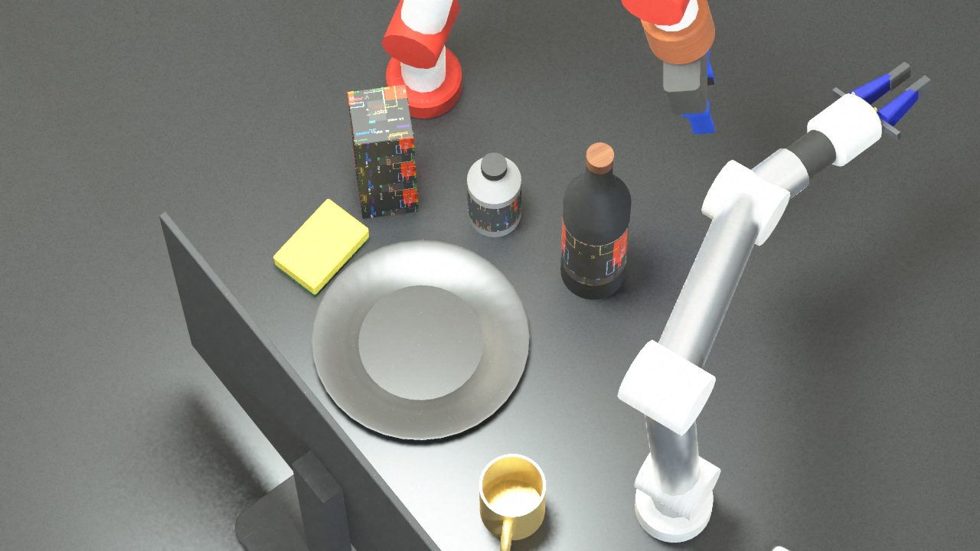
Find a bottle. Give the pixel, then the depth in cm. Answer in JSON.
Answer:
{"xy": [494, 195], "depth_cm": 335.5}

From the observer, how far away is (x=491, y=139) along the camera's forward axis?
3496 millimetres

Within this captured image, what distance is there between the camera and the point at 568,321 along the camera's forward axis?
11.148 feet

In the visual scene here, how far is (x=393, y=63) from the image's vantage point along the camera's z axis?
3.500 metres

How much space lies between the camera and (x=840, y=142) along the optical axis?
3157mm

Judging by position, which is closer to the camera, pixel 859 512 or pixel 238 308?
pixel 238 308

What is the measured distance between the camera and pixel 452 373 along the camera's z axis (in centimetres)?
336.7

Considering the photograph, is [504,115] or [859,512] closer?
[859,512]

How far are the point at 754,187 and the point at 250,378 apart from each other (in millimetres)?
573

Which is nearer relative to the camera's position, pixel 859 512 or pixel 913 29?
pixel 859 512

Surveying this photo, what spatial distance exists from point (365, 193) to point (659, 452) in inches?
22.43

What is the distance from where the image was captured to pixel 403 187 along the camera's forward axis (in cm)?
339.3

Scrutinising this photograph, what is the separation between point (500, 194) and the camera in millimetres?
3356

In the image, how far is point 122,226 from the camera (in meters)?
3.452

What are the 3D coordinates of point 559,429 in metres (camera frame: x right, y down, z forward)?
(0.079, 0.177, 3.342)

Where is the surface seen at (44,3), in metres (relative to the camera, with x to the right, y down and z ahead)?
(-0.546, -0.334, 3.577)

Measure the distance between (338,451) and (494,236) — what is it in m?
0.588

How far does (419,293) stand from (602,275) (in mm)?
220

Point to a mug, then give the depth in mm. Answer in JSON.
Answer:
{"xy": [512, 498], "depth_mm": 3304}
